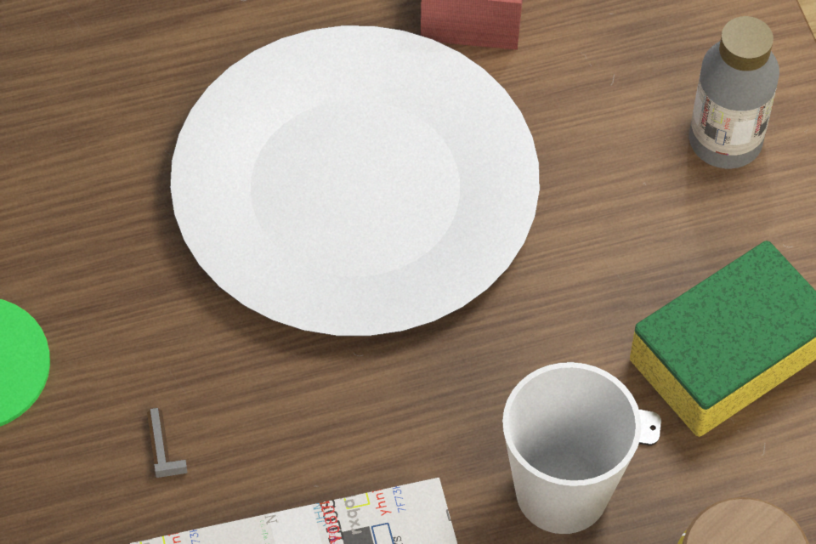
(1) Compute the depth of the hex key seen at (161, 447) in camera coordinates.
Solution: about 4.8 ft
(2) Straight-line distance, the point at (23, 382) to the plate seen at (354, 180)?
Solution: about 0.8 ft
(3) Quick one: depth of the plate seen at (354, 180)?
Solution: about 5.1 ft
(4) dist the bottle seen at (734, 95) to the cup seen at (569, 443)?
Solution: about 0.8 ft
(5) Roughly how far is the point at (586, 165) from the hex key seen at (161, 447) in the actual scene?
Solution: about 1.0 ft
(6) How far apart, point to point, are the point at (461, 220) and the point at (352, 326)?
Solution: about 0.3 ft
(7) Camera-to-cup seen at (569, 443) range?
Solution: about 4.8 ft
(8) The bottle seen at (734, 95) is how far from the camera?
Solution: about 4.9 ft
